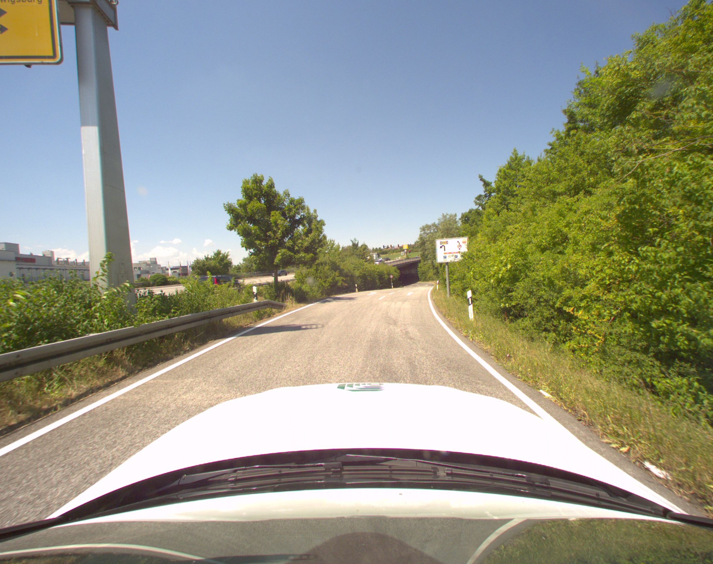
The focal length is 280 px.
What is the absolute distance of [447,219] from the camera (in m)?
43.3

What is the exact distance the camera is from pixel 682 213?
2954 millimetres

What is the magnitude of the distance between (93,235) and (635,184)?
8.98m

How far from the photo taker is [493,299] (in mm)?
9659

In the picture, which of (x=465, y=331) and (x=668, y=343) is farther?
(x=465, y=331)

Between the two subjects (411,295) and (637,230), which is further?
(411,295)

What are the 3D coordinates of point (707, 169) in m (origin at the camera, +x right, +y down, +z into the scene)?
(3.93, -1.24, 3.15)

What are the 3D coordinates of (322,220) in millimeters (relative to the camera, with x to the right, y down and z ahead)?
(-3359, -5982, 27736)

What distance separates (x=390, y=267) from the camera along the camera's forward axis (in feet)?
196

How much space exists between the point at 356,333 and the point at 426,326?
2.30 m

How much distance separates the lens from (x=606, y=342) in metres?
4.92

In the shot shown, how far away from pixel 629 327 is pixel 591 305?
91cm

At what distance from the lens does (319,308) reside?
13.1 metres

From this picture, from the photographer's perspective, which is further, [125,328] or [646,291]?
[125,328]

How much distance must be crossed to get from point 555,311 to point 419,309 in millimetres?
6437

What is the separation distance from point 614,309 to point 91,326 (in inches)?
336

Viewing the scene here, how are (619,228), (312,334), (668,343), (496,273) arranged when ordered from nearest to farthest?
1. (668,343)
2. (619,228)
3. (312,334)
4. (496,273)

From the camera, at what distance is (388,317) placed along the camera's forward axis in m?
10.2

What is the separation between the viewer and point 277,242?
15.2m

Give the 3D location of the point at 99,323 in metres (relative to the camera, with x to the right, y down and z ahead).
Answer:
(-4.25, 0.67, 4.72)

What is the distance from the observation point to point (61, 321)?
4460 millimetres

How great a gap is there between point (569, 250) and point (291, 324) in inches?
287

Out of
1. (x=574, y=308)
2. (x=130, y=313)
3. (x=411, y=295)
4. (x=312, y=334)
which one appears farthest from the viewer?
(x=411, y=295)
